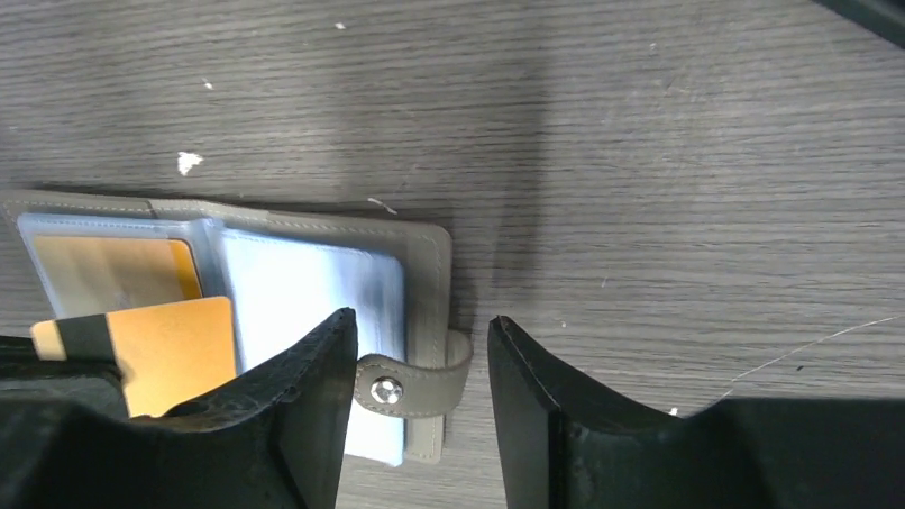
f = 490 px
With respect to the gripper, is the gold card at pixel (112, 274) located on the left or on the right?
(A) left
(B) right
A
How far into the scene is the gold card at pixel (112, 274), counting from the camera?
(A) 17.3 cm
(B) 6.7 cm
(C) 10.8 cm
A
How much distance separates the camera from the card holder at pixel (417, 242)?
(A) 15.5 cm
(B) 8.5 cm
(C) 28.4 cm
A
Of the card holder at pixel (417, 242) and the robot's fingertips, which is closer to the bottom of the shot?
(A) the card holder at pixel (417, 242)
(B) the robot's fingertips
B
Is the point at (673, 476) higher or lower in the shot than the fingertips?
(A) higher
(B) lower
B
